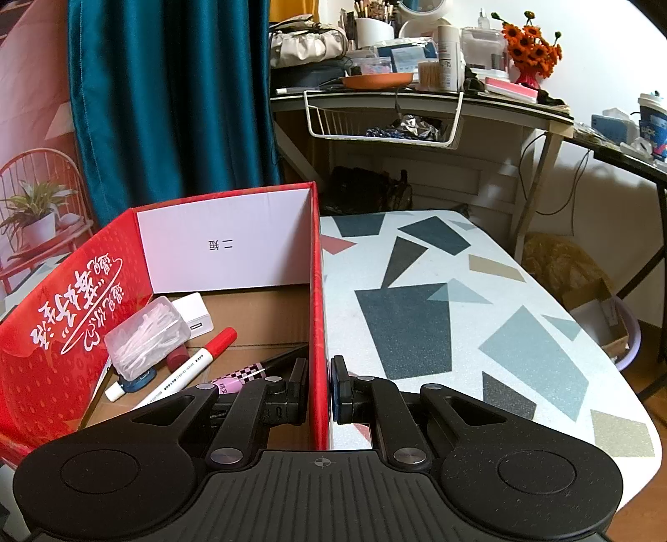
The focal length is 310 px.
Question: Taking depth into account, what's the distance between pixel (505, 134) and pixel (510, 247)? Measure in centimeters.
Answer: roughly 39.5 cm

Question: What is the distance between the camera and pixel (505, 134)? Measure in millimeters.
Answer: Estimated at 830 mm.

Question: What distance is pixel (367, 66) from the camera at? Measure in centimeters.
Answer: That's 66.3 cm.

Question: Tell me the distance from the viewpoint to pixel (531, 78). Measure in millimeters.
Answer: Looks like 618 mm.

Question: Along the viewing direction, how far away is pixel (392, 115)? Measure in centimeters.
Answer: Roughly 63.7 cm.

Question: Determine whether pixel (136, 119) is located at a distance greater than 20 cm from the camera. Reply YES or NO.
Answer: YES.

